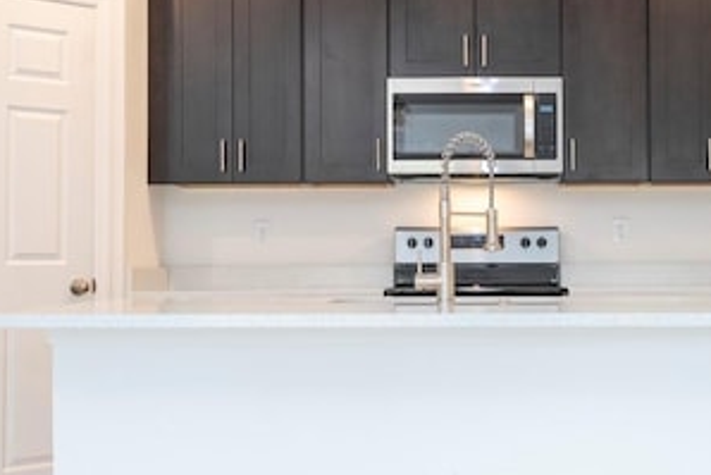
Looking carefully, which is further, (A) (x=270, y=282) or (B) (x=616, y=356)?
(A) (x=270, y=282)

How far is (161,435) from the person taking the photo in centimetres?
275

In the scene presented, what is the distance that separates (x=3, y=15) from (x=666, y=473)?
2859mm

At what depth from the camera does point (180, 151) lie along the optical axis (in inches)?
191

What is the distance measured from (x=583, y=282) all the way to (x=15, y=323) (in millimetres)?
3045

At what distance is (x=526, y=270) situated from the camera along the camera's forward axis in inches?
195

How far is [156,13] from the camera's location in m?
4.89

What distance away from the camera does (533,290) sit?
488 cm

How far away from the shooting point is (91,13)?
4.51m

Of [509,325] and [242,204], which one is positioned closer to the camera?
[509,325]

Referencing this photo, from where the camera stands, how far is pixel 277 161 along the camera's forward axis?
191 inches

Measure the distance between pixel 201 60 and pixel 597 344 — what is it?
270 centimetres

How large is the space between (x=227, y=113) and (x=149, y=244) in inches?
24.6

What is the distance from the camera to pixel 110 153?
178 inches

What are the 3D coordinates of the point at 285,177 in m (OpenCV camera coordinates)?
(-0.28, -0.24, 4.86)

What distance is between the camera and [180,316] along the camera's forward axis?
2.47 m

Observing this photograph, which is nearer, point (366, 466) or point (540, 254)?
point (366, 466)

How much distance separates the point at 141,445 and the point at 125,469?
0.22 feet

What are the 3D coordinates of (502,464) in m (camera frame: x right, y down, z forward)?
(0.33, 0.52, 2.67)

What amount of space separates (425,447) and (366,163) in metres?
2.26

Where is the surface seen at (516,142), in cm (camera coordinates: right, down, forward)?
(65, -38, 471)
